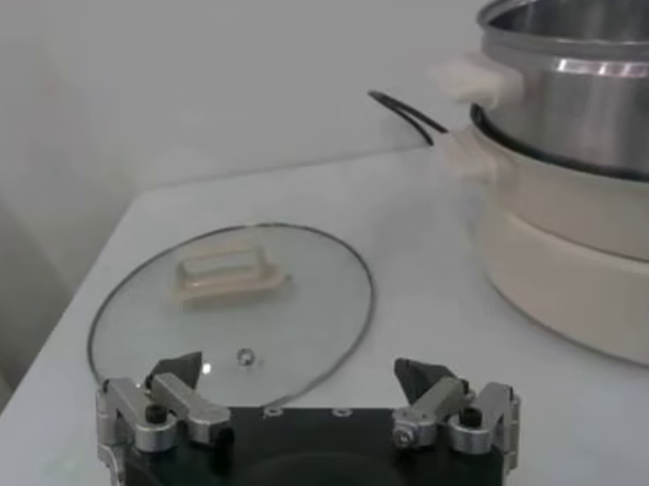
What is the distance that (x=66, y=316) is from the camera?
0.48 meters

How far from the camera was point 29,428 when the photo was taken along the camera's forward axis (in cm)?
36.2

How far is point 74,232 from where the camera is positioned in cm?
76.5

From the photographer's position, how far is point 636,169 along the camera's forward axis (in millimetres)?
270

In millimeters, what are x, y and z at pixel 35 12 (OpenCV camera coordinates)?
(-377, -302, 587)

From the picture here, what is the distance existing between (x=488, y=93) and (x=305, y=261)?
255 millimetres

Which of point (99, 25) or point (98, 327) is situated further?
point (99, 25)

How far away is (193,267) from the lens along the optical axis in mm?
442

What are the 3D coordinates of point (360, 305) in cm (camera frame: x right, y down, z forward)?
(3.1, 5.6, 43.6)

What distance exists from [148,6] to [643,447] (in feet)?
2.17

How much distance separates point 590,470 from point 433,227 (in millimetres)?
289

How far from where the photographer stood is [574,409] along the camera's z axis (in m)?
0.33

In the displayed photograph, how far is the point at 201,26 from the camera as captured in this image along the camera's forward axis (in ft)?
2.00

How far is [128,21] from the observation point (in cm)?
60.0

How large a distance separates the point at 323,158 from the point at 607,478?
52.7 centimetres

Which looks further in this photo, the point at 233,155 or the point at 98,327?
the point at 233,155

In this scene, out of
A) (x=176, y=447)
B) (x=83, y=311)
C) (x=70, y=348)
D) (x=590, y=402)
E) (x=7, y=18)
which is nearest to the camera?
(x=176, y=447)

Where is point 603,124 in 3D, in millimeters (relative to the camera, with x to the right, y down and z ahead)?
(148, -63, 272)

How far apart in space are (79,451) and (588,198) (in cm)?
38.7

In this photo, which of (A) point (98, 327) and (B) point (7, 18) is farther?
(B) point (7, 18)

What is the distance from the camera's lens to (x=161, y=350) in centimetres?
41.2

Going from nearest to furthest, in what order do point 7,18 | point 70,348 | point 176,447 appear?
point 176,447 → point 70,348 → point 7,18

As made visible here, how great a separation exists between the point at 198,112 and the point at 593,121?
0.53m
